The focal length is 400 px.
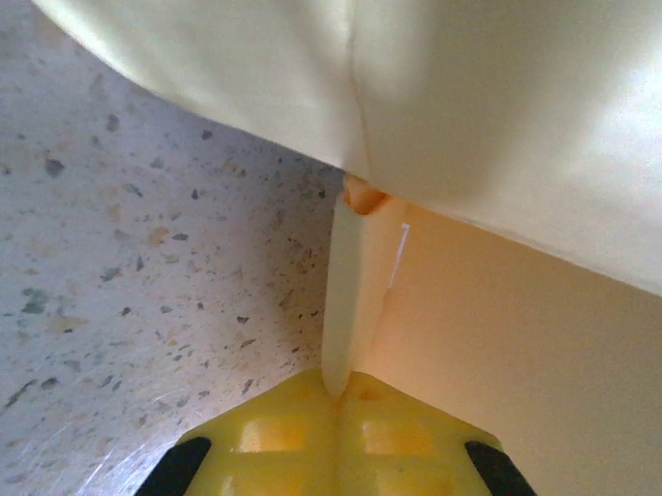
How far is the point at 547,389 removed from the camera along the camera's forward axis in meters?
0.117

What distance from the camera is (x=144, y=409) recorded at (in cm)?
8.2

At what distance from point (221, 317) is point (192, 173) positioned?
33 millimetres

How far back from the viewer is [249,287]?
0.086m

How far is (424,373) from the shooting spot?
125 millimetres

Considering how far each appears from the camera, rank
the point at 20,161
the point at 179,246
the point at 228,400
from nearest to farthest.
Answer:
the point at 20,161 < the point at 179,246 < the point at 228,400

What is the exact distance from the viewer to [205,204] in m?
0.071

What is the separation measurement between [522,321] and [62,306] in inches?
4.32

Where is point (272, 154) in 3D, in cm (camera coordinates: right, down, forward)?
(-1.1, -1.7, 7.6)

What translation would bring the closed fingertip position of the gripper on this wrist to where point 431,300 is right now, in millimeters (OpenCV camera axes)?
(28, -19, 25)

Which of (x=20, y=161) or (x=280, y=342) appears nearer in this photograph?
(x=20, y=161)

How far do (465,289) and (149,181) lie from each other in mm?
88

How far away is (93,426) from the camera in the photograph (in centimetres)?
7.5

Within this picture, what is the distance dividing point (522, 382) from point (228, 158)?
10.5 cm

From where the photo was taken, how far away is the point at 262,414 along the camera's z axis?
0.232ft

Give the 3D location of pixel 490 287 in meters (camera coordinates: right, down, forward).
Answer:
(0.045, 0.011, 0.113)

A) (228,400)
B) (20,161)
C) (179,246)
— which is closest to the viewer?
(20,161)

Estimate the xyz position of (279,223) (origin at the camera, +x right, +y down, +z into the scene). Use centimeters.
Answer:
(-1.1, -0.5, 8.4)

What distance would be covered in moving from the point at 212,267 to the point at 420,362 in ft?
0.248

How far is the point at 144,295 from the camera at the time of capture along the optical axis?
70mm

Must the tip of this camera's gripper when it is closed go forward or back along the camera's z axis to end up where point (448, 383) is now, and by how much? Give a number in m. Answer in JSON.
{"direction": "forward", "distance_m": 0.032}

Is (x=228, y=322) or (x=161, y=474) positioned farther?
(x=228, y=322)

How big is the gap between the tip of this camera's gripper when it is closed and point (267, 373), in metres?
0.020

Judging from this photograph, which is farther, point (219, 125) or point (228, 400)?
point (228, 400)

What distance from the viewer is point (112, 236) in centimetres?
6.2

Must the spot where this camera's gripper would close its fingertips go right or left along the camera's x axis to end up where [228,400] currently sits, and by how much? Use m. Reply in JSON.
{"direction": "left", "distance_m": 0.026}
